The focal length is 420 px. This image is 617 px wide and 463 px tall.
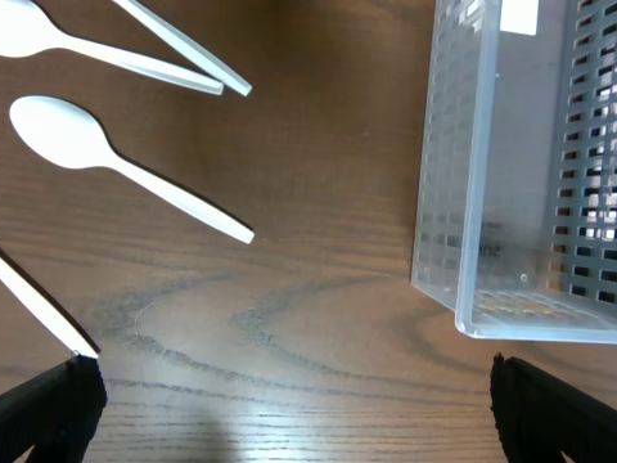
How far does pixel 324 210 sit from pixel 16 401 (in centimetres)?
23.2

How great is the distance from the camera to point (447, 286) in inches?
9.53

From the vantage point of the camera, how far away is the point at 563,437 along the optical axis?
0.073 metres

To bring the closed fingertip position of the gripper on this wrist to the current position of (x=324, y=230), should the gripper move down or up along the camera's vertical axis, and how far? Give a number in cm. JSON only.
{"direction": "up", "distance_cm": 3.4}

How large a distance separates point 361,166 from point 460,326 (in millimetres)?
127

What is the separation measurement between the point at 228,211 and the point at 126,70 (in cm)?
10.9

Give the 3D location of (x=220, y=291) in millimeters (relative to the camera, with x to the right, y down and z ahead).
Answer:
(-59, 40, 277)

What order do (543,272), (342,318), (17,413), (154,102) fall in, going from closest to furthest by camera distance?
(17,413) < (154,102) < (342,318) < (543,272)

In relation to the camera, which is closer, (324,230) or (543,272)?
(324,230)

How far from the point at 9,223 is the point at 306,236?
18.8 cm

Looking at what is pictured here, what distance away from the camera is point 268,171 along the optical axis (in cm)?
27.9

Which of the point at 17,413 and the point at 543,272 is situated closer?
the point at 17,413

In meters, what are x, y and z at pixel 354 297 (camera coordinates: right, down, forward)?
(0.032, 0.047, 0.295)

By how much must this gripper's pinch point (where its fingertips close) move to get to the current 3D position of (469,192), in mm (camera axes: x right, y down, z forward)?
(88, -54, 124)

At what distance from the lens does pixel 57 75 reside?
0.824 ft

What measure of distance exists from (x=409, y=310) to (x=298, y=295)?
82 millimetres

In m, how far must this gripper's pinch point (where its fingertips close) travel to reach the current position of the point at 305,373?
0.207

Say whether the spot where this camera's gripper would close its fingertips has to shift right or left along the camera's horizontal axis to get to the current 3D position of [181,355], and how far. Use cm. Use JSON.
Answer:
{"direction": "left", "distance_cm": 8.0}

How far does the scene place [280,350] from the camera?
0.941ft

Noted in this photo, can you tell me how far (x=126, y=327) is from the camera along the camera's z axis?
0.875 ft

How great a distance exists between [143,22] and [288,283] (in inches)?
7.58

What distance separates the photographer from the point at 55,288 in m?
0.257

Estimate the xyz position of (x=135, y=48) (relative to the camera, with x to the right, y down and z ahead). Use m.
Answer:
(-0.110, -0.116, 0.259)

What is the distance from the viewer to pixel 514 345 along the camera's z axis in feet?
1.057

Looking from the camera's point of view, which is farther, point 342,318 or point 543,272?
point 543,272

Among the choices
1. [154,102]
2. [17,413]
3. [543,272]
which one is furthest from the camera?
[543,272]

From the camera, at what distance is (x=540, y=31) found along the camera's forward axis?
30.9 cm
